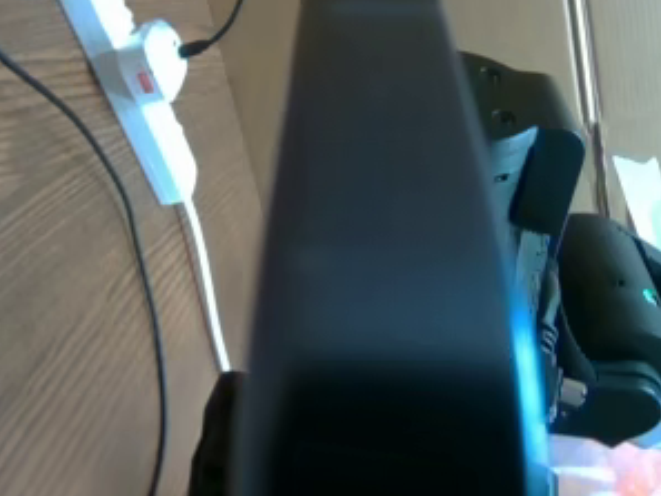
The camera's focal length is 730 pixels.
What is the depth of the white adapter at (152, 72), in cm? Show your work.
Actual size ≈ 6.3 cm
Edges: (108, 94), (182, 58)
Apparent size = √((182 - 108)² + (94 - 58)²) = 82 px
Depth = focal length × actual size / apparent size = 730 × 6.3 / 82 = 56.1 cm
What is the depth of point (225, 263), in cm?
75.7
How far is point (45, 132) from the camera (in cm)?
45.8
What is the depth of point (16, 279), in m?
0.399
